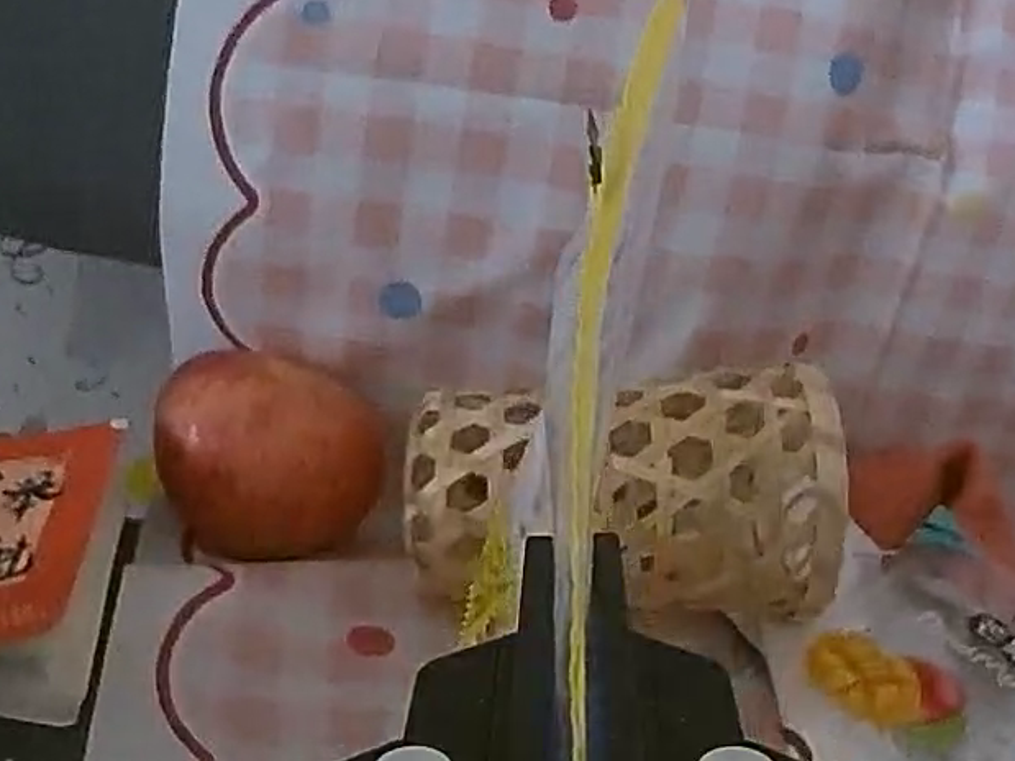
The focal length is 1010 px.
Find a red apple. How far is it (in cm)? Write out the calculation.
Pixel: (269, 458)
Opposite edges: (269, 353), (269, 560)
Apparent size = 560 - 353 = 207 px
Physical size ≈ 7.0 cm
Distance = focal length · physical size / apparent size = 1010 · 7.0 / 207 = 34.2 cm
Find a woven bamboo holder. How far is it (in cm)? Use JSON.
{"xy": [723, 473], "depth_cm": 29.3}
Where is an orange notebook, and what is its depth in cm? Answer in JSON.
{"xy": [4, 509], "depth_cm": 27.0}
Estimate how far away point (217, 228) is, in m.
0.329
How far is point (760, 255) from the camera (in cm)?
35.7
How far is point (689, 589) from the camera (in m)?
0.308
